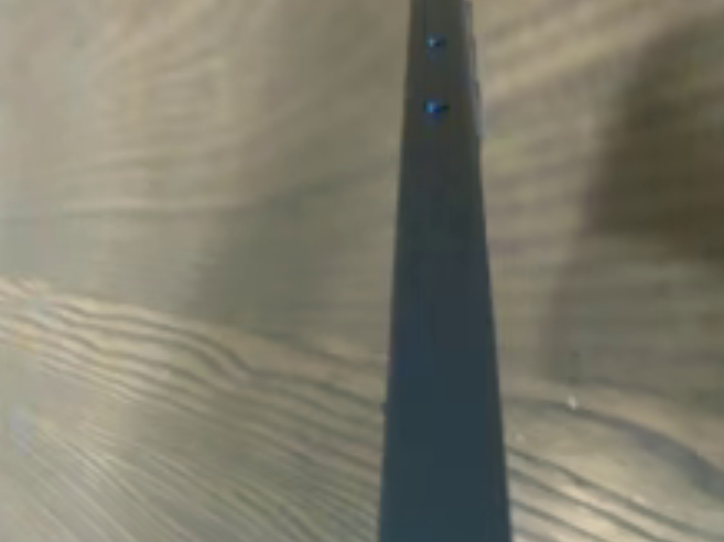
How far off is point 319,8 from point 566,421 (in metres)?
0.159

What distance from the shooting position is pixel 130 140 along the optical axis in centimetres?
46.3

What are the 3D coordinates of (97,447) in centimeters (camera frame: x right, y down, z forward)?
(-11.7, 8.0, 49.5)

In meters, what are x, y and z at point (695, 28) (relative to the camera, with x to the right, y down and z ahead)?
(0.064, -0.046, 0.199)

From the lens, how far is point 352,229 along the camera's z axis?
1.001 ft

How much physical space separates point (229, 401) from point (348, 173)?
106 millimetres

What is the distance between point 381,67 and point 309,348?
87 mm

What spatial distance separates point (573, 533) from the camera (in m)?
0.224

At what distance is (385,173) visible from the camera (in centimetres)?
29.2

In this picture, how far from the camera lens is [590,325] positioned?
22.1cm

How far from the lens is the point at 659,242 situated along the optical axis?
205mm

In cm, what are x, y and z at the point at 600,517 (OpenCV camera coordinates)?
(5.0, 5.1, 21.7)

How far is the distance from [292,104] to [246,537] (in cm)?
14.3

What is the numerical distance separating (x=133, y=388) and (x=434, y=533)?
390mm

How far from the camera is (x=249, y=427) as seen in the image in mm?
360

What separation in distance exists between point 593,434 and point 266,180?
16.8 centimetres

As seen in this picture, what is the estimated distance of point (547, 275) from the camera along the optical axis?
0.233m

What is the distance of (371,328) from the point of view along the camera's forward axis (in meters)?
0.295

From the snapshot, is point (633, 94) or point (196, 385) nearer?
point (633, 94)
